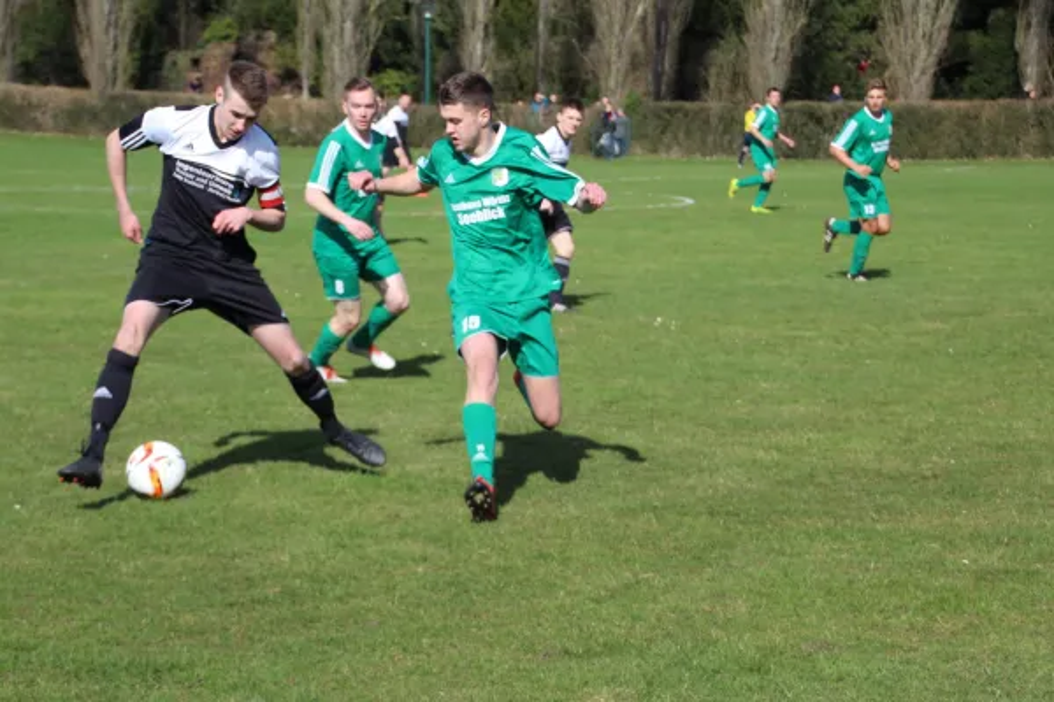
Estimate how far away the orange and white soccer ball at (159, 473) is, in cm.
866.4
